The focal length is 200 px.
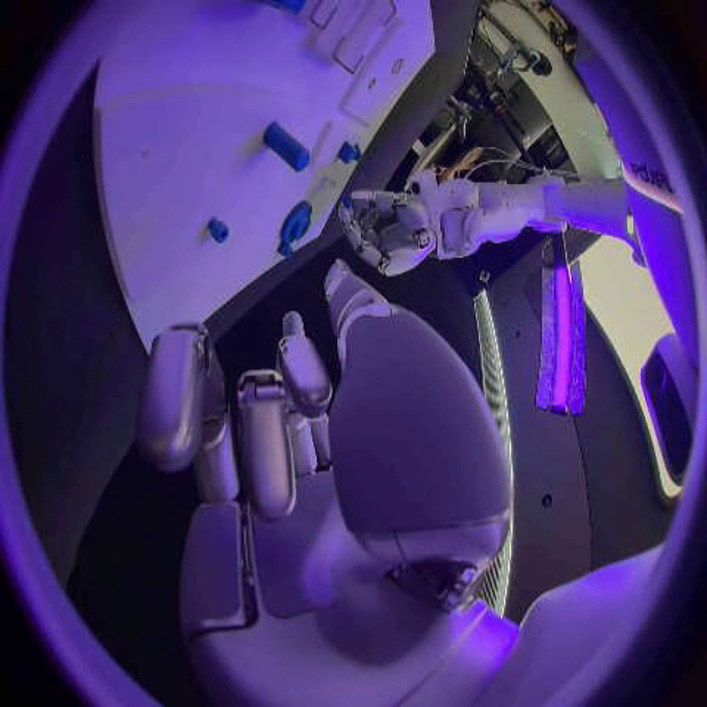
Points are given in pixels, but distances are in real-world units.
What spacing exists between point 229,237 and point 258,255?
0.302 ft

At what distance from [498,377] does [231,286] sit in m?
2.446

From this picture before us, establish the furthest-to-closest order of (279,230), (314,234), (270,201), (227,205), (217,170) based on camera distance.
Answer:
(314,234) > (279,230) > (270,201) > (227,205) > (217,170)

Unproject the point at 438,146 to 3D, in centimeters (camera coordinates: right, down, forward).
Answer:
(69.9, -128.9, 114.5)

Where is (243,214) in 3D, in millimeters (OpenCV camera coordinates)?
(-103, -108, 161)

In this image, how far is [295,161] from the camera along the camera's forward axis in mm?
113

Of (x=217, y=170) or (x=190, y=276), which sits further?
(x=190, y=276)

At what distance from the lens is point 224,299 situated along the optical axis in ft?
0.802

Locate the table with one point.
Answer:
(89, 488)

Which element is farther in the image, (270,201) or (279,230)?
(279,230)

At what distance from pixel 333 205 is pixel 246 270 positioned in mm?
236

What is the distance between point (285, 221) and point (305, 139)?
11.0cm

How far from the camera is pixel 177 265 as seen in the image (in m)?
0.120

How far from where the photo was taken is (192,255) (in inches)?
5.14

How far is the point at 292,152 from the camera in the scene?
111 millimetres

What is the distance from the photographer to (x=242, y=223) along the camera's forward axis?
169 millimetres

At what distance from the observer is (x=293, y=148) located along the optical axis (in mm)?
110

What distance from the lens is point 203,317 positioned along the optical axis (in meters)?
0.218
